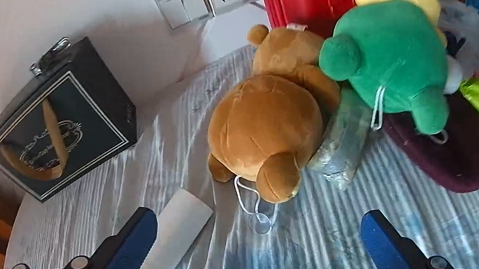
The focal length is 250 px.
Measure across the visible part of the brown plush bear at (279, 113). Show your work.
Real span ≈ 10.1 cm
Edge pixels: (230, 91), (322, 132)
Apparent span = √((322 − 230)² + (132 − 91)²) = 101 px
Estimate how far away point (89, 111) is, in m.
0.307
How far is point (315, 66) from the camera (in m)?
0.239
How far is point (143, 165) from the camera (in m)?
0.345
